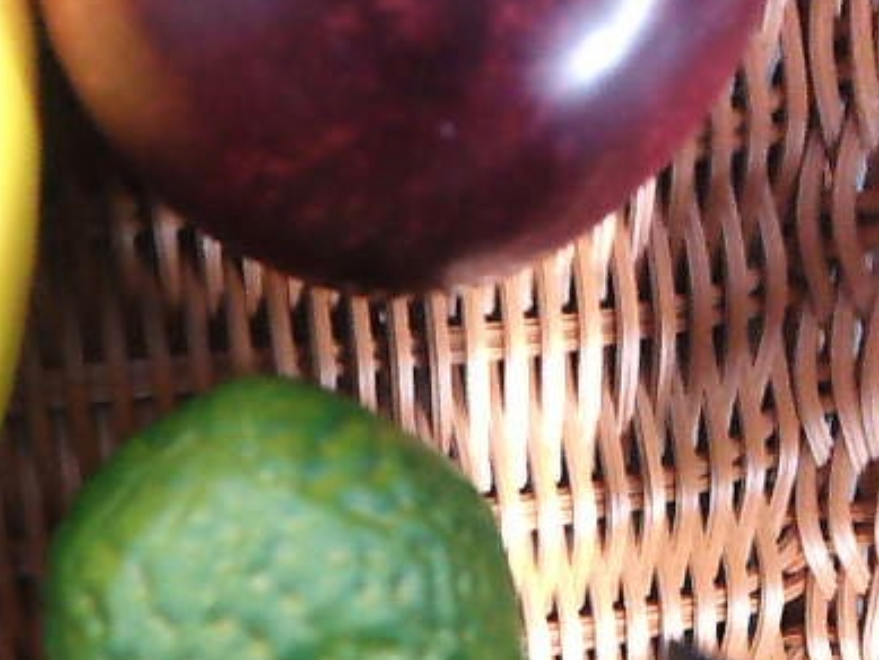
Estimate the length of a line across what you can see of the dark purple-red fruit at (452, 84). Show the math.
True span ≈ 5.9 cm
Edges: (73, 84), (726, 84)
Span in the image = 726 - 73 = 653 px
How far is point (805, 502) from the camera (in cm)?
15.1
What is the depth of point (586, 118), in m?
0.08
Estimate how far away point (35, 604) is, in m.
0.15
